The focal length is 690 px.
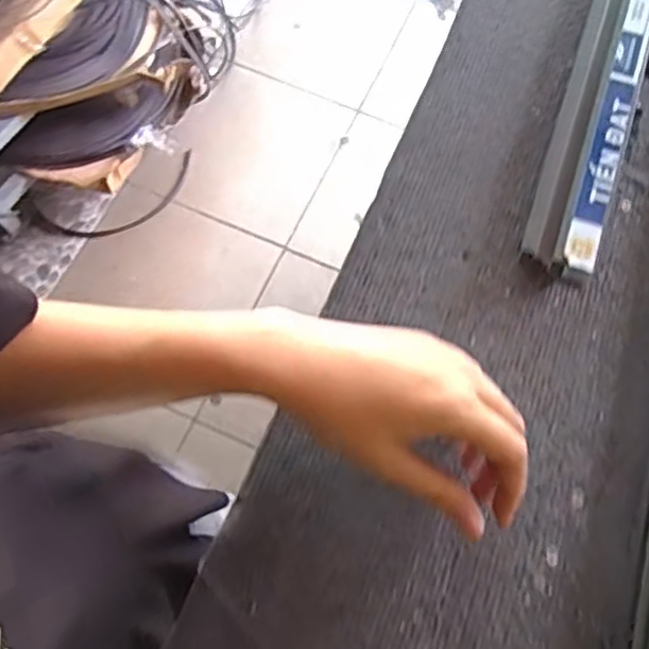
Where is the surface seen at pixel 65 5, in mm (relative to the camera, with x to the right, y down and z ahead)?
(-426, -526, 1117)

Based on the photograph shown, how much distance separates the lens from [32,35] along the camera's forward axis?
43.23 inches

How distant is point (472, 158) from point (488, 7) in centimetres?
13.8

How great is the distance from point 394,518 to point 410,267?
15.2 centimetres

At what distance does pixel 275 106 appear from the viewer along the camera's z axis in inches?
66.57

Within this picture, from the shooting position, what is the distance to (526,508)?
15.97 inches

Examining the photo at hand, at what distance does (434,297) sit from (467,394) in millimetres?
115

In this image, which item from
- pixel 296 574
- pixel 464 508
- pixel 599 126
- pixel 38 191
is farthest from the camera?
pixel 38 191

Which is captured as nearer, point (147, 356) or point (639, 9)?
point (147, 356)

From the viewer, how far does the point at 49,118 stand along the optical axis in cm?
139.1

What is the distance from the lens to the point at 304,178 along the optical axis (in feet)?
5.32

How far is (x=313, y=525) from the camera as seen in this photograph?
41.1cm

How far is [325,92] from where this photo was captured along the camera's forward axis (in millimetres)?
1709

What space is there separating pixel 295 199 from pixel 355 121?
0.26 meters

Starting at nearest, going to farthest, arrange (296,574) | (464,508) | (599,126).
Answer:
1. (464,508)
2. (296,574)
3. (599,126)

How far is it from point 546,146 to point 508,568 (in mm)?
271

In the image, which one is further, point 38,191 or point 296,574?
point 38,191

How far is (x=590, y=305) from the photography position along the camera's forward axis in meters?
0.44

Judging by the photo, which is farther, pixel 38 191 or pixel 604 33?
pixel 38 191

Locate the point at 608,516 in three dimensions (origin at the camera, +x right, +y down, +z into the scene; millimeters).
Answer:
(160, 106, 399)

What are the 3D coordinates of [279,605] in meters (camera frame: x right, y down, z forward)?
(-0.021, 0.145, 0.400)

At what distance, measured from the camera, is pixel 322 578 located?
40.3cm

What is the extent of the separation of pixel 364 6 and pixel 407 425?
5.676 ft
